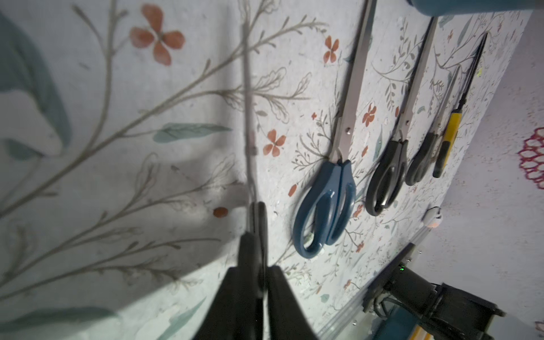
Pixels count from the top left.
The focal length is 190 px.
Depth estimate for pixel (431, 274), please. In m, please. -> Roughly 0.623 m.
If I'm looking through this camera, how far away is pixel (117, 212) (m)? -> 0.065 m.
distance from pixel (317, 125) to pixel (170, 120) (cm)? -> That's roughly 7.8 cm.
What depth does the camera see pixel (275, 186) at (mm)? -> The camera is 106 mm from pixel (275, 186).
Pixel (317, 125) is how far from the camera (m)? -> Approximately 0.109 m.
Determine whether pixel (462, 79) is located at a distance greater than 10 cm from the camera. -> yes
